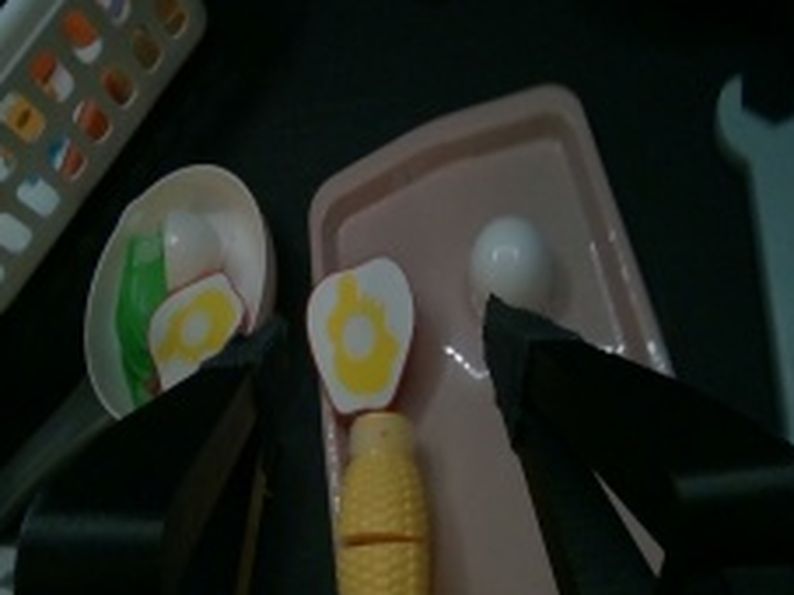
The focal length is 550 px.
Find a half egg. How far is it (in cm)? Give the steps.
Location: (362, 334)
Edges: (314, 350), (412, 325)
Span in pixels = sqrt((412 - 314)^2 + (350 - 325)^2) = 101 px
Physical span ≈ 4.9 cm
Depth = focal length * physical span / span in pixels = 550 * 4.9 / 101 = 26.7 cm
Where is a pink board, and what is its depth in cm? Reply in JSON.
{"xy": [557, 208], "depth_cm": 26.7}
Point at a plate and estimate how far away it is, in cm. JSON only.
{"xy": [127, 236], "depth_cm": 33.3}
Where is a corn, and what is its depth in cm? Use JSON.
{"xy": [386, 533], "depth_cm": 22.0}
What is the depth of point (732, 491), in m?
0.072
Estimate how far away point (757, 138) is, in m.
0.240
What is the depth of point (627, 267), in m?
0.238
